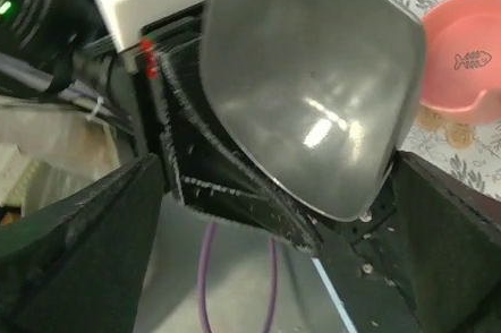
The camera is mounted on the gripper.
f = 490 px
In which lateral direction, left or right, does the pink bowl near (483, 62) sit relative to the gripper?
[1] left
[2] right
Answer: [2] right
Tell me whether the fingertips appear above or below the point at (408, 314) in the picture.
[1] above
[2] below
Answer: [1] above
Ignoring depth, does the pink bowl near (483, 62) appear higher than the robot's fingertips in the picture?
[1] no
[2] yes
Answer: [2] yes
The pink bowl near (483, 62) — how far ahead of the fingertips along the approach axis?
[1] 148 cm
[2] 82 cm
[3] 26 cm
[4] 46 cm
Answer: [3] 26 cm
